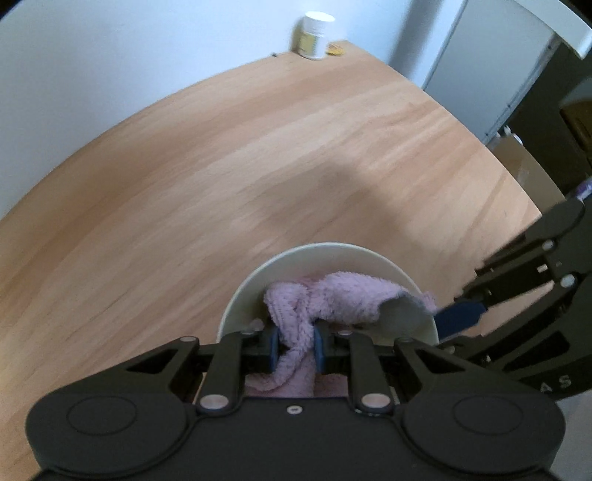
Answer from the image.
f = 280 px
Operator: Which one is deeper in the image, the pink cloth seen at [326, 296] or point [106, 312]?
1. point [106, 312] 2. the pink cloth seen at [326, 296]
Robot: 1
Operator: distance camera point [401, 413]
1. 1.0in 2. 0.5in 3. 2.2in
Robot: 3
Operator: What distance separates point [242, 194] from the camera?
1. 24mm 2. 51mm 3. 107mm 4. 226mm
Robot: 4
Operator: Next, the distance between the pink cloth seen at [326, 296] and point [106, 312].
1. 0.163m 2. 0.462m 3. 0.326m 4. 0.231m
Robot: 1
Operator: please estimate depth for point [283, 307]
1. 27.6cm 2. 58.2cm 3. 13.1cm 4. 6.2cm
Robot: 3
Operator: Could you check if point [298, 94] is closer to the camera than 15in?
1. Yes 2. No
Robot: 1
